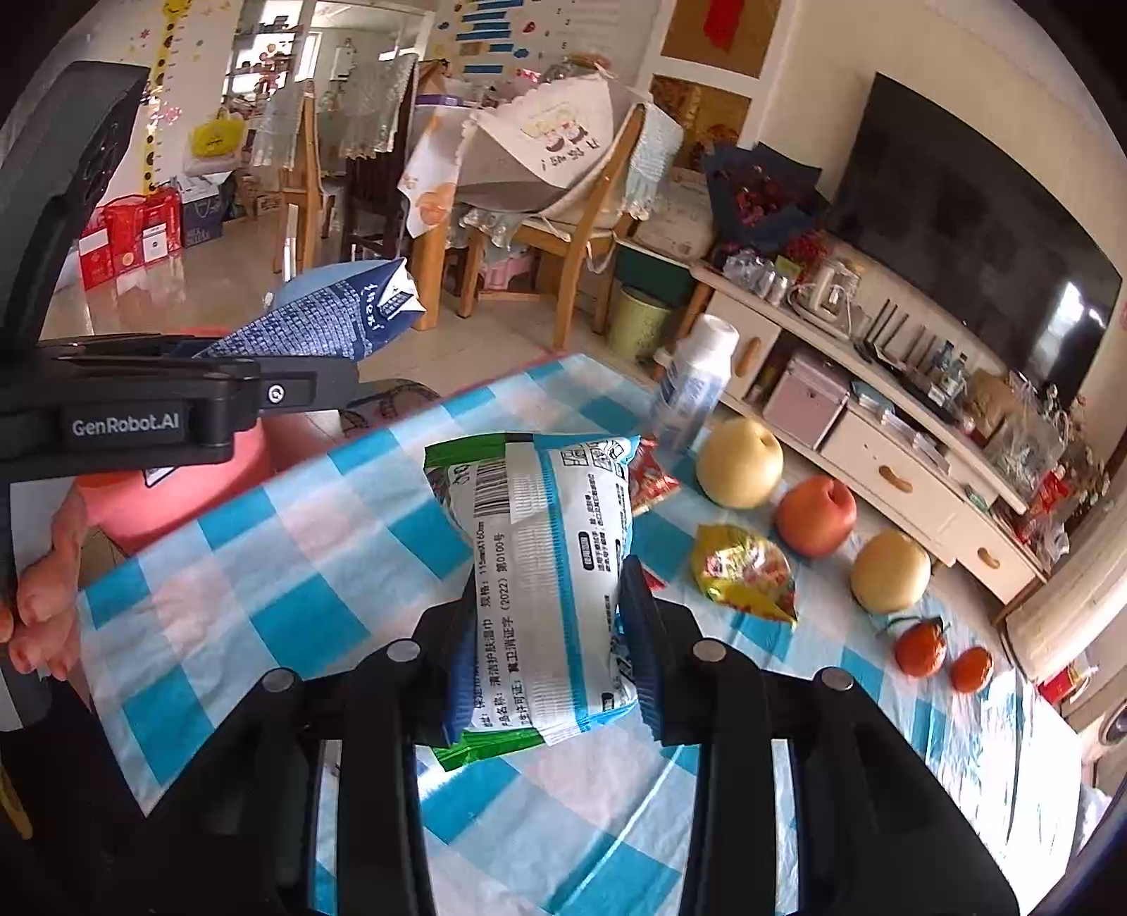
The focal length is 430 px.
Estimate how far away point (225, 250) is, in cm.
178.0
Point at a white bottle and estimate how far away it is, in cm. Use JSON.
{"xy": [694, 387], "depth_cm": 36.8}
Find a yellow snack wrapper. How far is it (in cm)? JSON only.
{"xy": [746, 570], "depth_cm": 29.4}
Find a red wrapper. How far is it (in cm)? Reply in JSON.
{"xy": [651, 478], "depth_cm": 34.0}
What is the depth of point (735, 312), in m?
1.214
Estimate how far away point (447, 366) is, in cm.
129.7
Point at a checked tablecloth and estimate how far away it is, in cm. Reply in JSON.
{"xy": [282, 564], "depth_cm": 22.6}
